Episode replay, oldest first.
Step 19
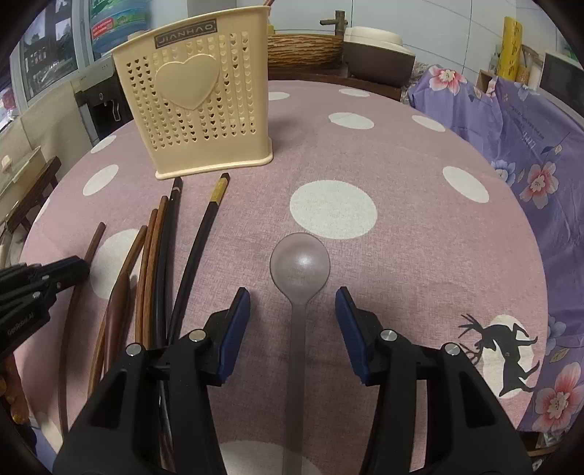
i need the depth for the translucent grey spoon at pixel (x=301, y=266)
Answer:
13.5 cm.
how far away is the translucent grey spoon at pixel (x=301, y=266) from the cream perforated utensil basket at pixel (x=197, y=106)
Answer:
16.0 cm.
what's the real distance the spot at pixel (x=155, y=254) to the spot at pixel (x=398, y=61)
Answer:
73.4 cm.
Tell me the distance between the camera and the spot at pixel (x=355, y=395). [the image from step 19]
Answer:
9.2 cm.
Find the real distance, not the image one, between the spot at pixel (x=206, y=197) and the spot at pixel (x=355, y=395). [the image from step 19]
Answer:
18.8 cm.
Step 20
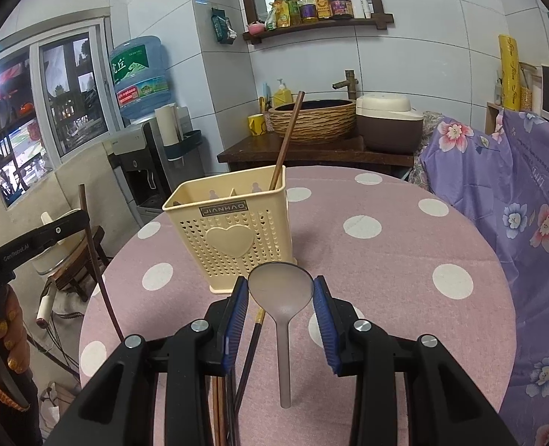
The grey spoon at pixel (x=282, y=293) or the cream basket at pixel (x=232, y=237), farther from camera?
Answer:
The cream basket.
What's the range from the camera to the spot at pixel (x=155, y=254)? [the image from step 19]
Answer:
14.2 cm.
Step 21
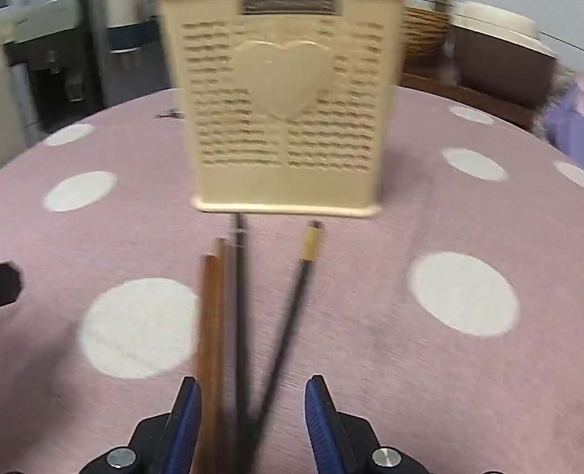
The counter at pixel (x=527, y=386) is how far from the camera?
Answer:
15.4 cm.
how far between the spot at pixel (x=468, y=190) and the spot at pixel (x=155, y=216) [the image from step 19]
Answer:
33.1 cm.
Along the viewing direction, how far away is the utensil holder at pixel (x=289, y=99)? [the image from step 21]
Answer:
21.5 cm.
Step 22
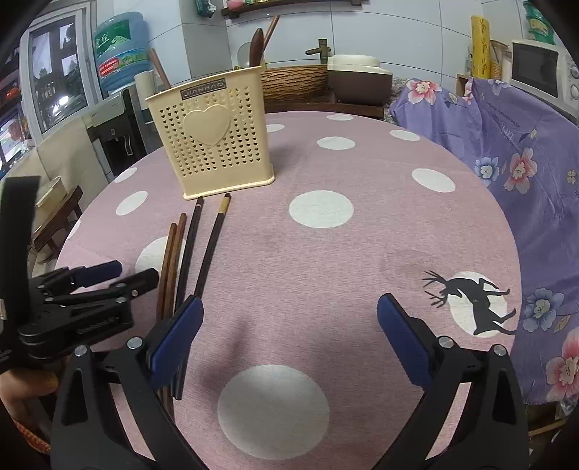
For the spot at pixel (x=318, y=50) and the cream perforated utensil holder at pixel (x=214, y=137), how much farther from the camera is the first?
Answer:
56.0 cm.
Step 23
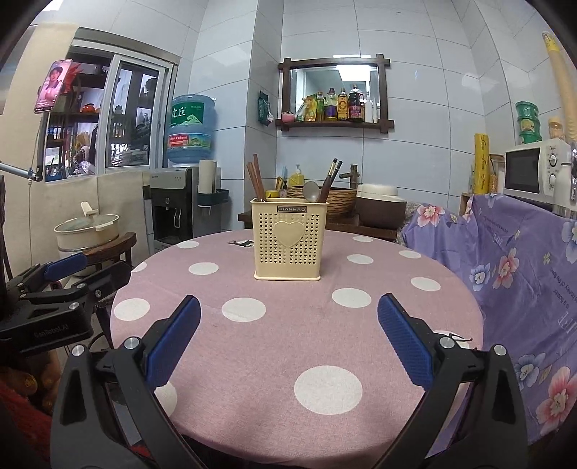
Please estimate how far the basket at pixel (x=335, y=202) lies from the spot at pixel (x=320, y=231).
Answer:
65.5 cm.
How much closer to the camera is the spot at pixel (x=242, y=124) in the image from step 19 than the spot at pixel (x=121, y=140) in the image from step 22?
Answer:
56.2 cm.
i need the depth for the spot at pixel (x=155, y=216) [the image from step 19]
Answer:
16.7 cm.
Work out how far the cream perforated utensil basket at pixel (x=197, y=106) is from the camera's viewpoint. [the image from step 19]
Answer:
15.9 cm.
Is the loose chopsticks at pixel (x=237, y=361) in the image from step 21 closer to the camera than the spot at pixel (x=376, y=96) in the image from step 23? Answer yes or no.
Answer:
Yes.
